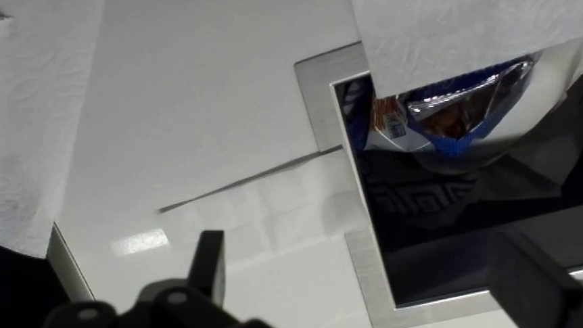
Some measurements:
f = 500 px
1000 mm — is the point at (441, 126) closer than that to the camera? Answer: Yes
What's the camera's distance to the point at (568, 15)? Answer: 263 mm
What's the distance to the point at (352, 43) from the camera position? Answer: 276 mm
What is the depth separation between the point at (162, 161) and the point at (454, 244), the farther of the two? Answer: 78 mm
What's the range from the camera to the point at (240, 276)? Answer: 327 mm
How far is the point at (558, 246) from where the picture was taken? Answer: 343 mm
